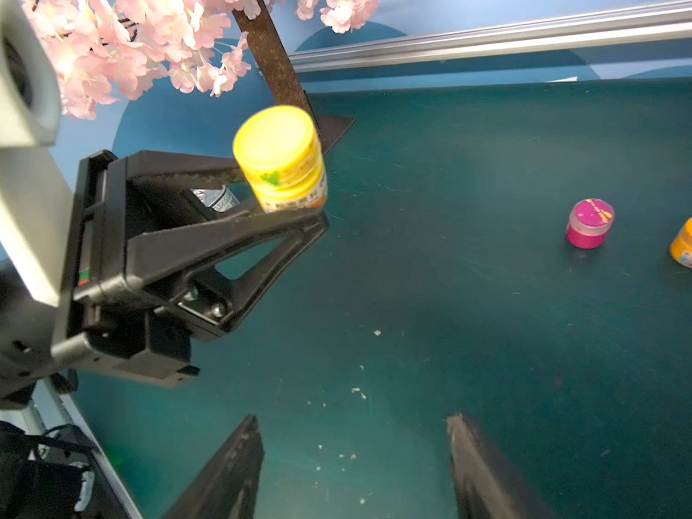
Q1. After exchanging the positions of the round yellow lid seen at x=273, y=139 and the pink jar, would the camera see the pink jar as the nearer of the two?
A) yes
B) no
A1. A

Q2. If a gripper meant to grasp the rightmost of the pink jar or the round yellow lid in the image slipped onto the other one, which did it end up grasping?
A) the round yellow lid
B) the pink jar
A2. A

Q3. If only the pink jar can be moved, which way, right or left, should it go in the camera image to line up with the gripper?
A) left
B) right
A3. A

